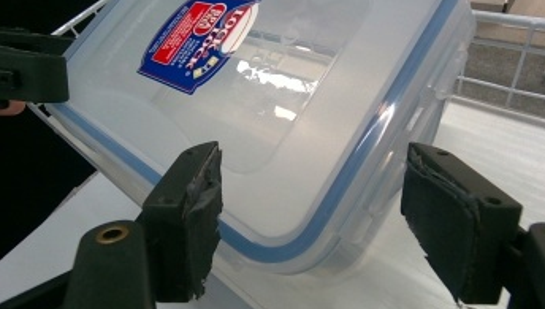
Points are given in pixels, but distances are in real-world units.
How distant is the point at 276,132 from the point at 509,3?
5.761 feet

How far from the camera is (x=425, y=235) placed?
0.288ft

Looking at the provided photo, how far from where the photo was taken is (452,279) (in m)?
0.076

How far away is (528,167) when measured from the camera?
357 millimetres

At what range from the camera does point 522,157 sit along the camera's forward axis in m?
0.365

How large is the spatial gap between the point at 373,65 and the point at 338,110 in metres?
0.029

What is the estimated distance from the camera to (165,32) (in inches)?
9.67

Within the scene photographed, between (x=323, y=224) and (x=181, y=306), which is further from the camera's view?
(x=181, y=306)

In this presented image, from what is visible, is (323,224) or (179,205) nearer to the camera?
(179,205)

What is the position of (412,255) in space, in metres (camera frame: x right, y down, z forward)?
(0.133, 0.096, 0.322)

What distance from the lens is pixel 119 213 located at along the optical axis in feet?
1.591

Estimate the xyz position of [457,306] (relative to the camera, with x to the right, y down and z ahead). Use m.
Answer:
(0.156, 0.128, 0.286)

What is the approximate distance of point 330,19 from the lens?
19.6cm

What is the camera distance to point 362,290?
318mm

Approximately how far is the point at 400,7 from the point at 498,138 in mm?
292

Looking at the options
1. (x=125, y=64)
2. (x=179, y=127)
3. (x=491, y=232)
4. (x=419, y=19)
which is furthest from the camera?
(x=125, y=64)

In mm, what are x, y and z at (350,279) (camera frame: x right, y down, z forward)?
(75, 119, 326)

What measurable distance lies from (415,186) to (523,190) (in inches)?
13.13

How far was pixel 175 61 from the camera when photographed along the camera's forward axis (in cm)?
22.9

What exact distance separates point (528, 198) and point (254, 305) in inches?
11.54

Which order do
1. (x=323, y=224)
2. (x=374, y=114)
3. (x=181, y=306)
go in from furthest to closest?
(x=181, y=306) > (x=374, y=114) > (x=323, y=224)

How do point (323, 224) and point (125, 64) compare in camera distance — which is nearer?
point (323, 224)
